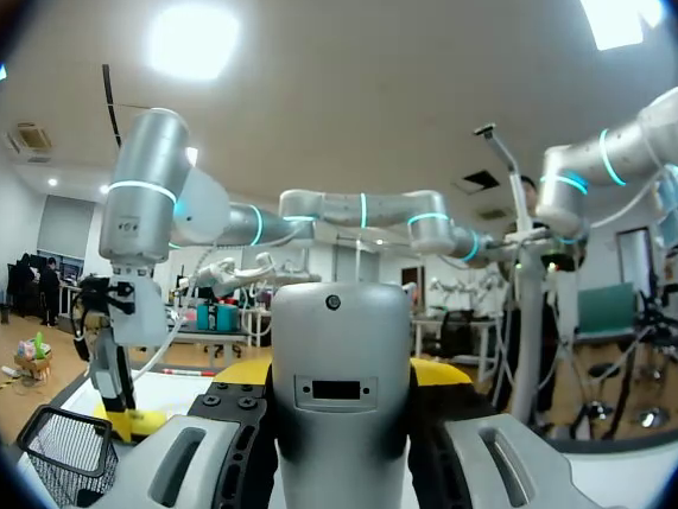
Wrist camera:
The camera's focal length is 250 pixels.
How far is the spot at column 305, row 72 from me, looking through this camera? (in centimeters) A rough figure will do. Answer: approximately 159 centimeters
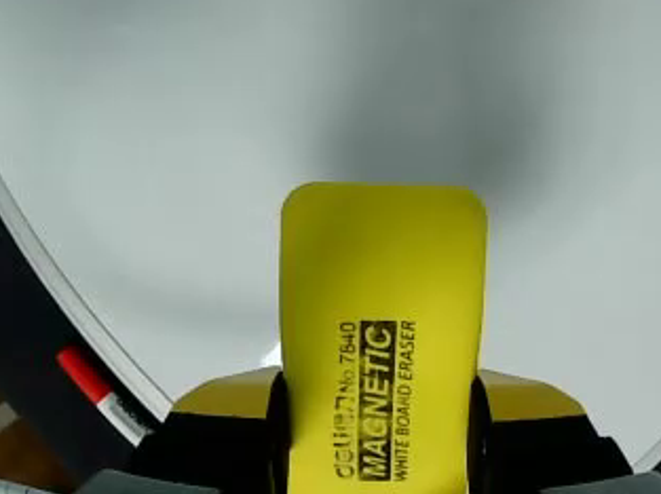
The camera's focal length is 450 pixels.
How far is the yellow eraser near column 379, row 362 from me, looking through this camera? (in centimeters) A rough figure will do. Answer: approximately 10 centimeters
